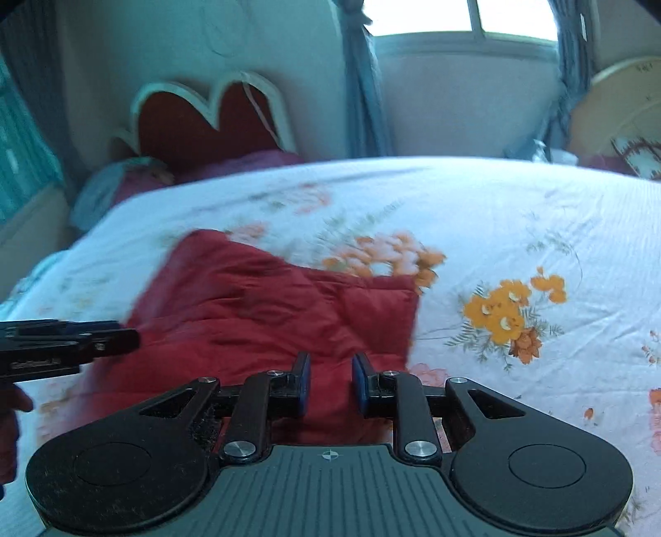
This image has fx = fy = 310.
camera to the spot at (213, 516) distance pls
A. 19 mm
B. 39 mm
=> B. 39 mm
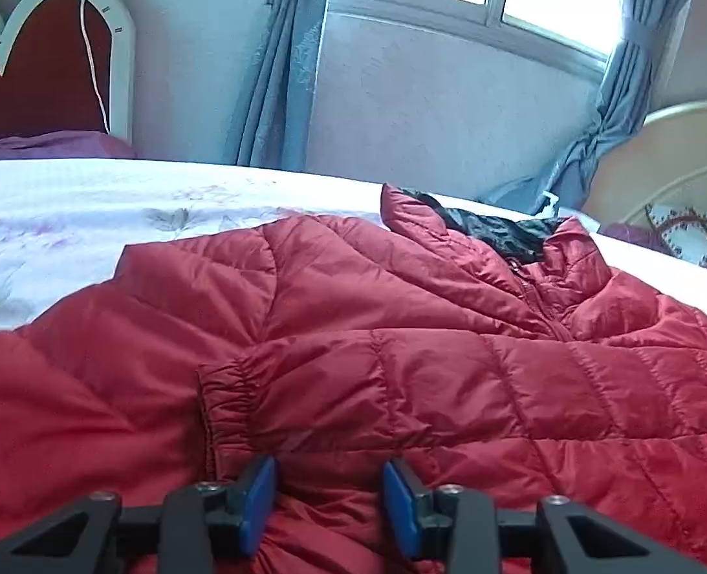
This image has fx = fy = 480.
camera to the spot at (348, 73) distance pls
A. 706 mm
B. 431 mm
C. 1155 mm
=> C. 1155 mm
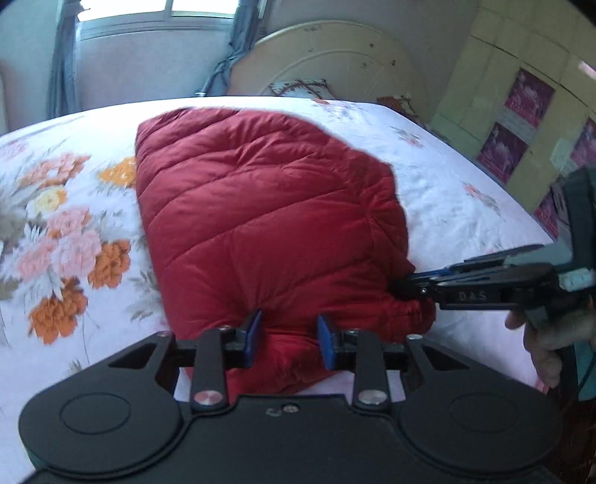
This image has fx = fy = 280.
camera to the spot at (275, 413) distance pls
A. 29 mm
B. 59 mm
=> B. 59 mm
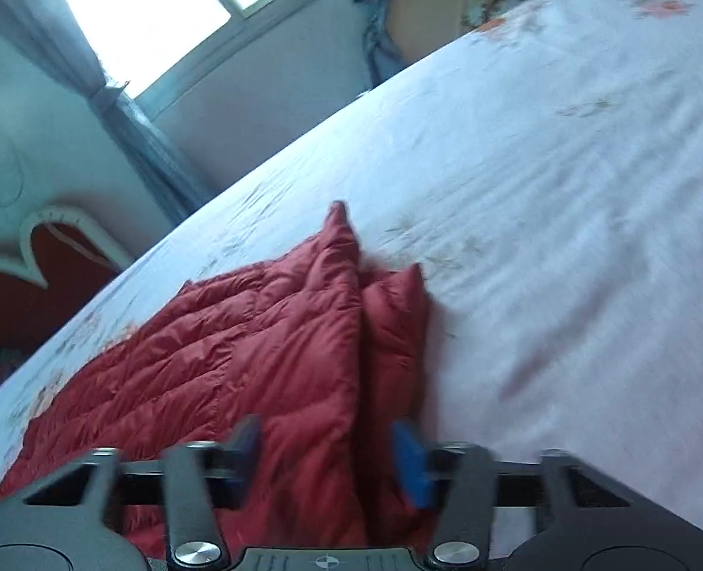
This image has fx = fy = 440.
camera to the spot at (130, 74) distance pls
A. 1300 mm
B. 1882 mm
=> A. 1300 mm
